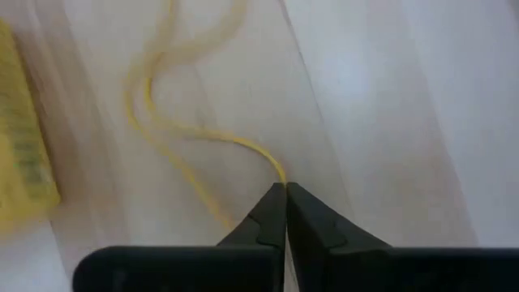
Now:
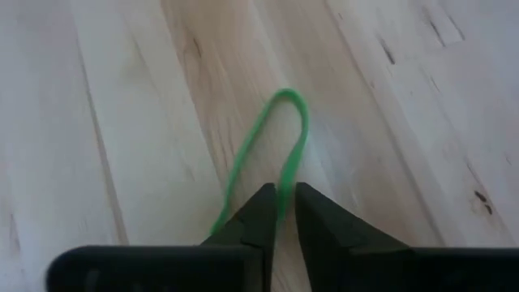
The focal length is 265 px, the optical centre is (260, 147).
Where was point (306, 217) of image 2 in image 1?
on the gripper
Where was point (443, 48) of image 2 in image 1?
out of view
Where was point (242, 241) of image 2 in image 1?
on the gripper
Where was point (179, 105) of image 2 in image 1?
out of view
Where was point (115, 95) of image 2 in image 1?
out of view
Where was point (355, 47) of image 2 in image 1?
out of view
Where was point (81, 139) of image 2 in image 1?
out of view
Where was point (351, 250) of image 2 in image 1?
on the gripper
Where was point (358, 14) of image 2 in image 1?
out of view
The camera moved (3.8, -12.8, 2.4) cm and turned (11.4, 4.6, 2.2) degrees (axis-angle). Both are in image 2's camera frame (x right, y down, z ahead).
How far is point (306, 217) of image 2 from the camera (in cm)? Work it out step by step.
Match in image 1: it moves with the camera, so can't triangulate
Estimated depth ≈ 8.7 cm
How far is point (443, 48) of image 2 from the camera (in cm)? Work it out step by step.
Match in image 1: out of view, so can't triangulate
Estimated depth ≈ 11.8 cm
